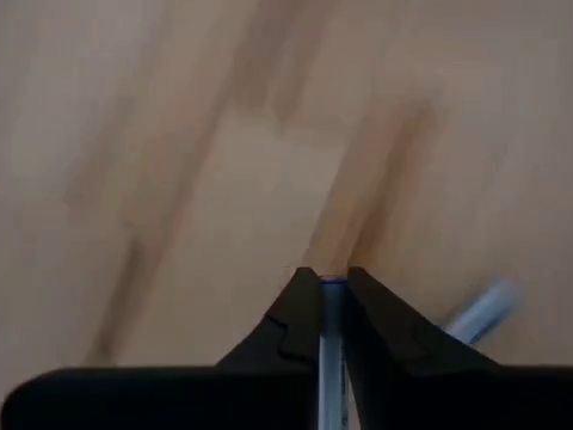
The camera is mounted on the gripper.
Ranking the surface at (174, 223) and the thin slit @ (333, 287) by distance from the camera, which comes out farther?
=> the surface at (174, 223)
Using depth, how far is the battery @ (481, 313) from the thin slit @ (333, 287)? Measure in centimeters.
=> 4.8 centimeters
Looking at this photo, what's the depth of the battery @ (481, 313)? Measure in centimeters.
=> 11.3 centimeters
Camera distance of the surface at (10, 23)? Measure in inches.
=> 5.2 inches
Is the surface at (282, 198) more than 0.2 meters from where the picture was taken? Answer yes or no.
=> no
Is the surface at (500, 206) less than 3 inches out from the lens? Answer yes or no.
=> no
